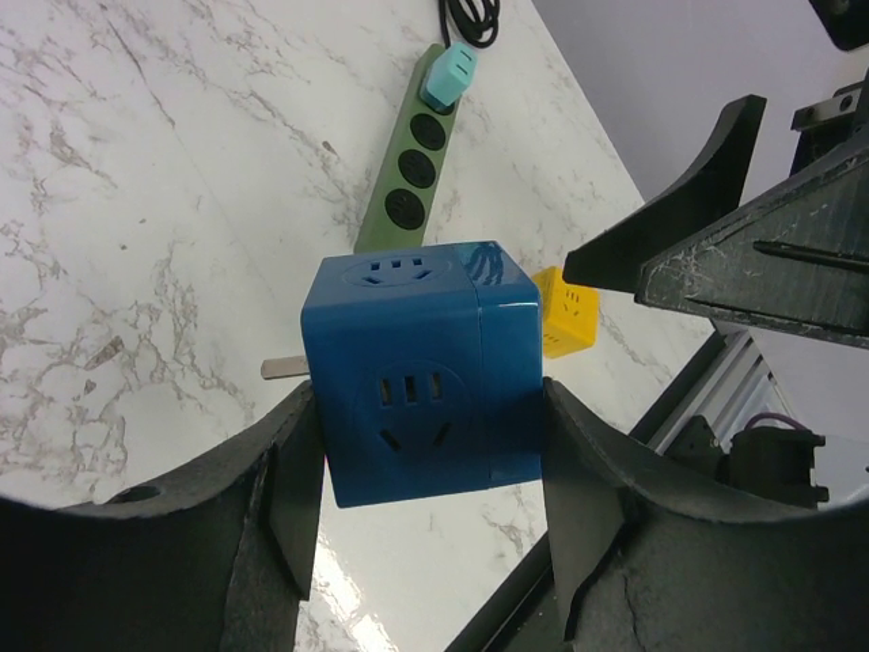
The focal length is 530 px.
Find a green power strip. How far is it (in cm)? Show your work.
Pixel: (397, 216)
Edge pixels: (388, 145), (442, 163)
Apparent size = √((442 − 388)² + (163 − 145)²) = 57 px
Actual size ≈ 5.0 cm
Distance = focal length × actual size ÷ apparent size = 530 × 5.0 ÷ 57 = 46.5 cm
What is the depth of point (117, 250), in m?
0.340
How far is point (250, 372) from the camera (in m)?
0.365
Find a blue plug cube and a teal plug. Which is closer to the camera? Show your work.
Blue plug cube: pixel (421, 336), depth ≈ 12.7 cm
Teal plug: pixel (451, 74), depth ≈ 45.0 cm
Depths: 12.7 < 45.0
Answer: blue plug cube
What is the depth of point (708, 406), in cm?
65.3
